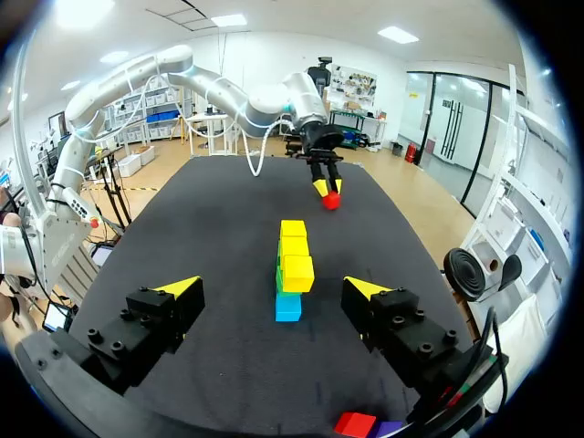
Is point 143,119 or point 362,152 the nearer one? Point 143,119.
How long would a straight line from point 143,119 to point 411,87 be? 6.10 meters.
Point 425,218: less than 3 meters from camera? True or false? True.
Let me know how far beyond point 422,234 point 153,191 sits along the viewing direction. 0.32 meters.
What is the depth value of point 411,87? 3.21 meters.
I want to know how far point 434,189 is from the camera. 2.56 meters.
